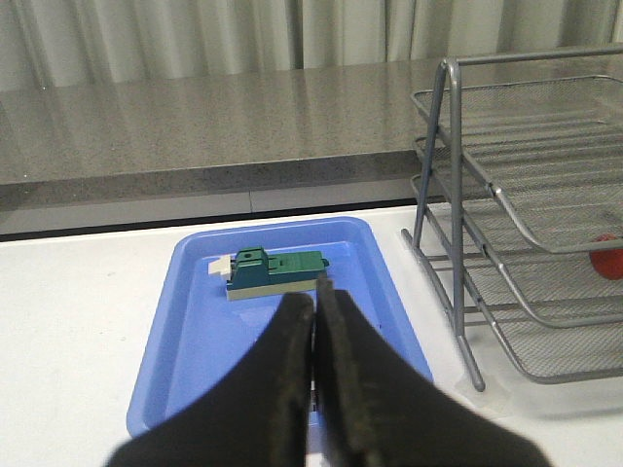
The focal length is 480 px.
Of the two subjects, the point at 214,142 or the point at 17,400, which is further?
the point at 214,142

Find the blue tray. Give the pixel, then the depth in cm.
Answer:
[196, 320], 54.2 cm

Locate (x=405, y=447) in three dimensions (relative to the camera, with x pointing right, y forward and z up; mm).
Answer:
(12, 61, -30)

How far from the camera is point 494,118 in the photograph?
0.613 m

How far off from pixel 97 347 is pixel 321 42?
0.950m

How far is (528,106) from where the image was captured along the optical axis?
618mm

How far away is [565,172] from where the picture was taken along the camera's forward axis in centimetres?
48.5

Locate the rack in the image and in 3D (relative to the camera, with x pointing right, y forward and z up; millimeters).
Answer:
(458, 196), at (133, 436, 14)

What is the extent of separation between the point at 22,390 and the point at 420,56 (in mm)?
1124

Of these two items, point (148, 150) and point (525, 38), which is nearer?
point (148, 150)

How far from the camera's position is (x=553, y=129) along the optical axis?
57.2cm

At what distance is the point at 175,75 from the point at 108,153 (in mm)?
520

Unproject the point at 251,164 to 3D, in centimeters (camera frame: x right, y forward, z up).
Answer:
(-9.0, 70.4, 6.9)

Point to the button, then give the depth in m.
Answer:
[609, 263], 0.409 m

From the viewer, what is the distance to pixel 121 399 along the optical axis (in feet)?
1.502

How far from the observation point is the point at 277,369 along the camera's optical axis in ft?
0.270

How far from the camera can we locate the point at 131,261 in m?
0.666

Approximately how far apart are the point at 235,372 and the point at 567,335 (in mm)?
475

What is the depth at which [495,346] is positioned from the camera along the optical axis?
0.483 m

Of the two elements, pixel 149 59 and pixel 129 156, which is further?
pixel 149 59
